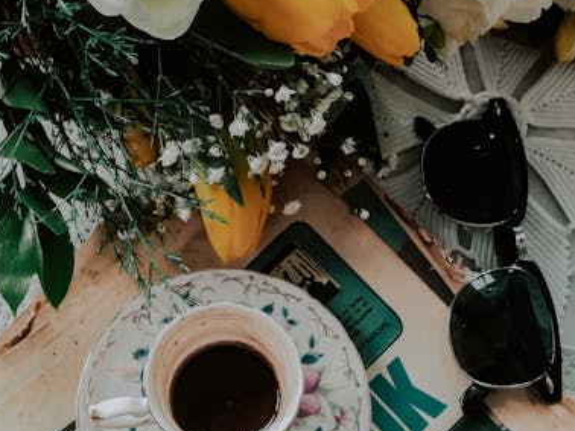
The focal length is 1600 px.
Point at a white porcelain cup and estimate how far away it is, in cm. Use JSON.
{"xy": [198, 357], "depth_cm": 66.4}
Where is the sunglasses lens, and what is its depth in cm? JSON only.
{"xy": [504, 328], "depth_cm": 68.2}
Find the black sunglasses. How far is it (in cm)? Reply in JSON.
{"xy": [511, 287], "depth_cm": 70.0}
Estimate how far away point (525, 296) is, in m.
0.704
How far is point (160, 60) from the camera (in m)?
0.586
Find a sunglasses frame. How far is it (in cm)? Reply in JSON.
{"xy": [505, 253], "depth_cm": 71.9}
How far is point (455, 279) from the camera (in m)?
0.686
